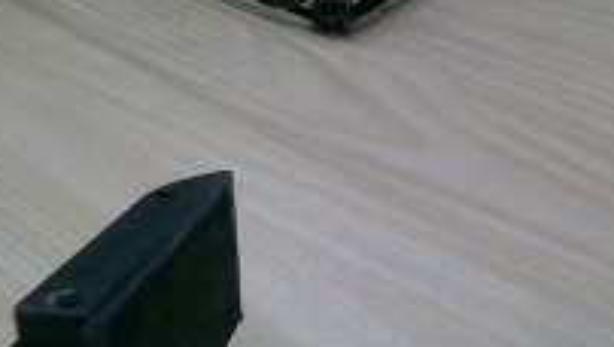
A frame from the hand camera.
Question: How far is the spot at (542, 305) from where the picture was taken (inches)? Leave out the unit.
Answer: 6

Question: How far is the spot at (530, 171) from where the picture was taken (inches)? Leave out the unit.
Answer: 7

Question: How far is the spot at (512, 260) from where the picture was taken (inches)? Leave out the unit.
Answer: 6

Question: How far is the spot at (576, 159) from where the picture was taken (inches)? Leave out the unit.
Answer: 7

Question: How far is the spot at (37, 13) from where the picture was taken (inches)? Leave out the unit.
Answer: 11

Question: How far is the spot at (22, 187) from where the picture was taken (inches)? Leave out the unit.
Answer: 8

